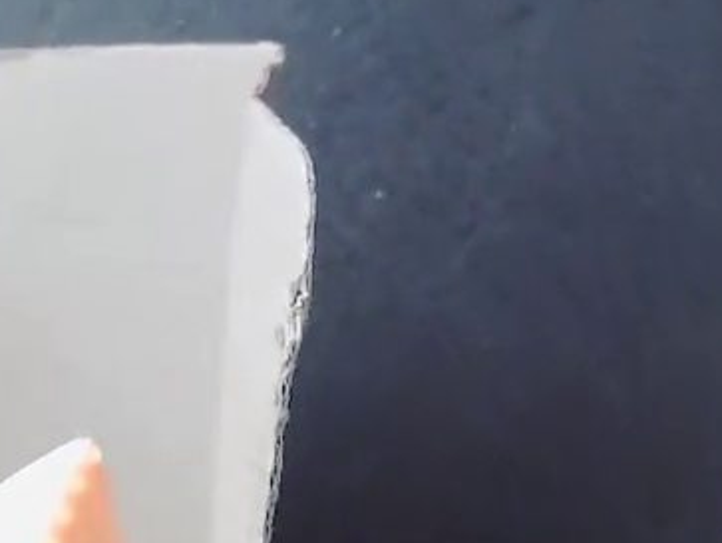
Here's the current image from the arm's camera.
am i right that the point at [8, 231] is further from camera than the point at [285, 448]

no

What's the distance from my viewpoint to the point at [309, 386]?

~320mm

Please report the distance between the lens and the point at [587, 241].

~312mm

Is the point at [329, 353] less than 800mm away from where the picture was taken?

yes

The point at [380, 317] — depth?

~321mm

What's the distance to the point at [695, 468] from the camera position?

~282mm

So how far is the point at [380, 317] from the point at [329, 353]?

~18mm

